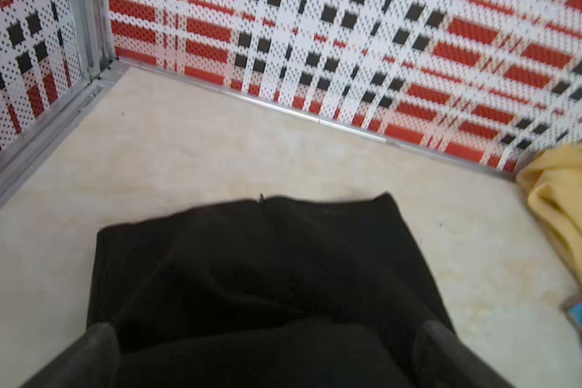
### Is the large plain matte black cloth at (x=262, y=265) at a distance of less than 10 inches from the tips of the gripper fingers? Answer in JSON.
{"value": true}

